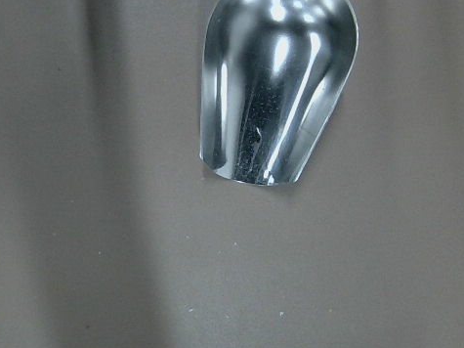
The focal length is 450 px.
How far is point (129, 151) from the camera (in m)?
0.333
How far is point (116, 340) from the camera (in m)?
0.344
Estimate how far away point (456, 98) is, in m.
0.328
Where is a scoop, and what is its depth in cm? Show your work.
Pixel: (280, 50)
Edge pixels: (206, 40), (352, 62)
Span in the image = √((352 - 206)² + (62 - 40)²) = 148 px
Physical span ≈ 9.8 cm
Distance from the camera = focal length · physical span / span in the image = 450 · 9.8 / 148 = 29.8 cm
